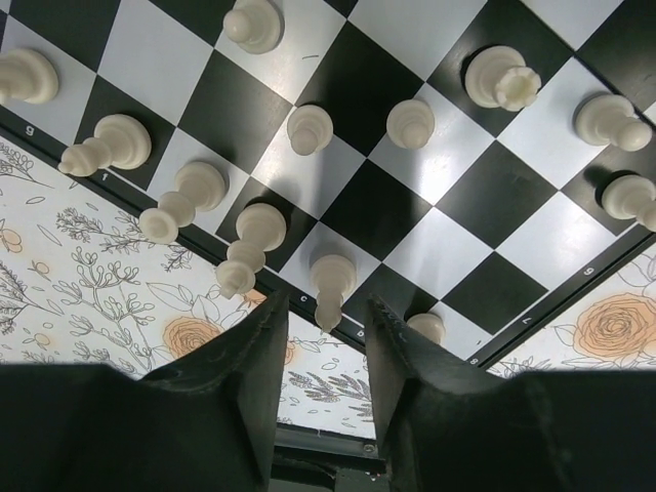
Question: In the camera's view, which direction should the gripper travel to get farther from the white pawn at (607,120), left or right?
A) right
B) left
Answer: B

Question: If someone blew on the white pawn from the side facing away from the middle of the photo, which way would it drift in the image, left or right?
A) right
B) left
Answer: B

